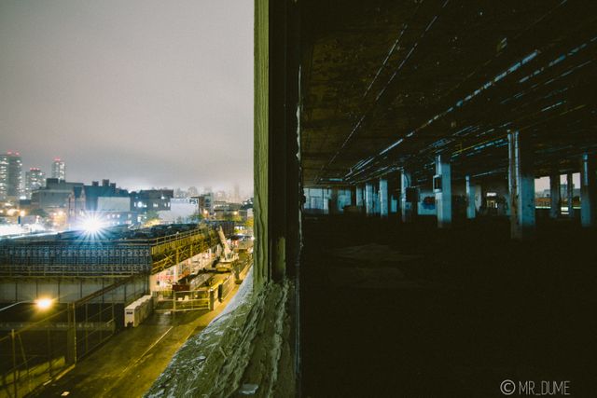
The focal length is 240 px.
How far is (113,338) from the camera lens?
834cm

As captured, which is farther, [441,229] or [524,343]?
[441,229]

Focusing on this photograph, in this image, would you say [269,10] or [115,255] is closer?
[269,10]

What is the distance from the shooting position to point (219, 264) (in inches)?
774

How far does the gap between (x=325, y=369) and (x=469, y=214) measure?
2664 centimetres

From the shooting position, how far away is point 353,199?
38.1 meters

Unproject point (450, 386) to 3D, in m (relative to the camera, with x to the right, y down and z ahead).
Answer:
(1.28, 1.58, 2.04)

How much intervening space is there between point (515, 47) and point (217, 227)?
25.1 meters

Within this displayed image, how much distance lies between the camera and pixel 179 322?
32.0 feet

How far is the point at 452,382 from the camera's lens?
6.86 feet

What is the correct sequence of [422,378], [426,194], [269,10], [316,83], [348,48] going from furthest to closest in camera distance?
[426,194] > [316,83] > [348,48] > [422,378] > [269,10]

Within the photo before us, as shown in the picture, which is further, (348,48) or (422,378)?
(348,48)

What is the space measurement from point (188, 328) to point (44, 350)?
6.51 meters

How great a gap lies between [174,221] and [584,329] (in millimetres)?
52056

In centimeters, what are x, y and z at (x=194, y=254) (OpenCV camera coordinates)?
(-812, 437, 1897)

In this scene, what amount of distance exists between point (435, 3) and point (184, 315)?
12.6m

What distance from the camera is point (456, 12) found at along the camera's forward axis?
12.7 ft

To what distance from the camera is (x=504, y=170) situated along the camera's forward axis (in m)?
20.2

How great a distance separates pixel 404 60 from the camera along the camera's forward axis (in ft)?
16.8

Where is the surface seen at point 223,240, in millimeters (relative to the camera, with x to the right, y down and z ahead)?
(-6705, 3748, 21688)

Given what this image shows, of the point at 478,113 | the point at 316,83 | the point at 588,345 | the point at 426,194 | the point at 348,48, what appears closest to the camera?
the point at 588,345

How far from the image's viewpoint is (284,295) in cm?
115

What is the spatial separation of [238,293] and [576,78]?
8.99 m
